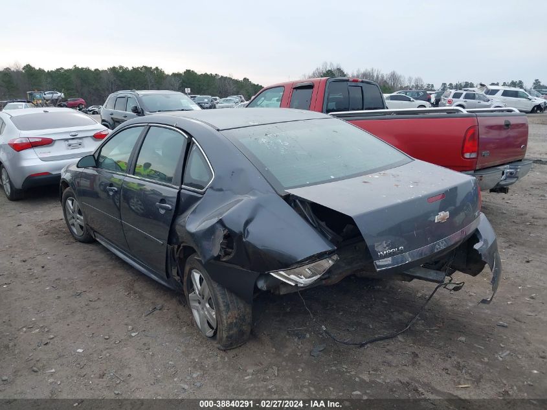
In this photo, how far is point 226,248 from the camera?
2652mm

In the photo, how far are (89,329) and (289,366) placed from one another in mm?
1709

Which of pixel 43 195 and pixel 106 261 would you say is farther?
pixel 43 195

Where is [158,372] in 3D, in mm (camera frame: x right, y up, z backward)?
(-782, -1138, -2842)

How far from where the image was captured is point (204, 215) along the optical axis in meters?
2.87

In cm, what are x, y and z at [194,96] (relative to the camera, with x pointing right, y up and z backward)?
(-702, 961, -3722)

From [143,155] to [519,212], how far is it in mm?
5407

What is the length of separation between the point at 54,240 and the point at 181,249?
10.3 ft

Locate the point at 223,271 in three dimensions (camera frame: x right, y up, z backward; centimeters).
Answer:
(-33, -44, -278)

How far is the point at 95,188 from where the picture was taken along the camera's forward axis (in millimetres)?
4398

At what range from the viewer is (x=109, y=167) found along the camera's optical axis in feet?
14.0

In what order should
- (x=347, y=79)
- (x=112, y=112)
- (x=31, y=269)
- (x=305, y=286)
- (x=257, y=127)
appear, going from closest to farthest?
(x=305, y=286) → (x=257, y=127) → (x=31, y=269) → (x=347, y=79) → (x=112, y=112)

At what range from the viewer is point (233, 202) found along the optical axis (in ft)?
9.03

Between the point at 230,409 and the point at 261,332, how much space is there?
779 mm

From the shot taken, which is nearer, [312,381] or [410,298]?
[312,381]

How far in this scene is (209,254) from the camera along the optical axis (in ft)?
8.92

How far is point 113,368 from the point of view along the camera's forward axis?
9.52 ft

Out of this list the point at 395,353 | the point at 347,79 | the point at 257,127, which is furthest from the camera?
the point at 347,79

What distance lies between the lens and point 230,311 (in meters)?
2.87

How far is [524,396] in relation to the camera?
8.27ft

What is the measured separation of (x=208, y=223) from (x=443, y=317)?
6.82 feet

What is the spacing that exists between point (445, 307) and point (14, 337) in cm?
353

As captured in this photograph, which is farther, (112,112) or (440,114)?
(112,112)
